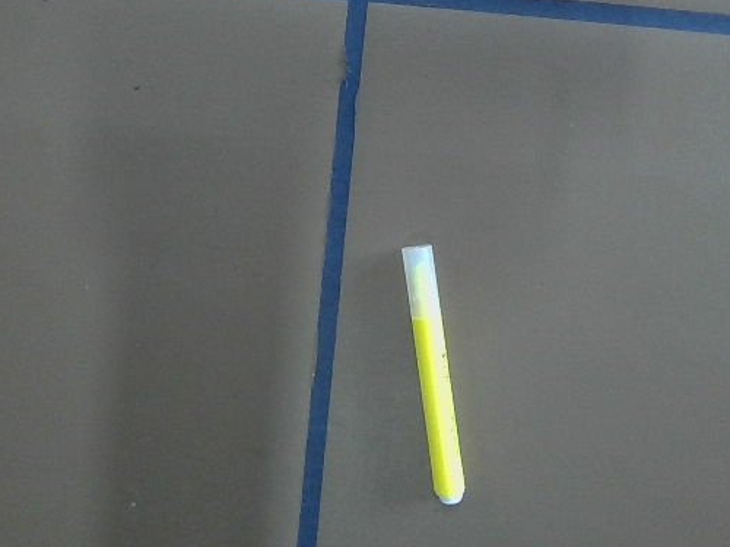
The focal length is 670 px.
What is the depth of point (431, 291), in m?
0.35
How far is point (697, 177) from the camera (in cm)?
34.9
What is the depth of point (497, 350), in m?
0.35
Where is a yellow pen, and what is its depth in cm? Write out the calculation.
Pixel: (416, 255)
Edge pixels: (417, 247), (451, 503)
Size in the image = √((451 − 417)² + (503 − 247)²) = 258 px
True size ≈ 13.2 cm
Distance = focal length × true size ÷ size in the image = 670 × 13.2 ÷ 258 = 34.3 cm
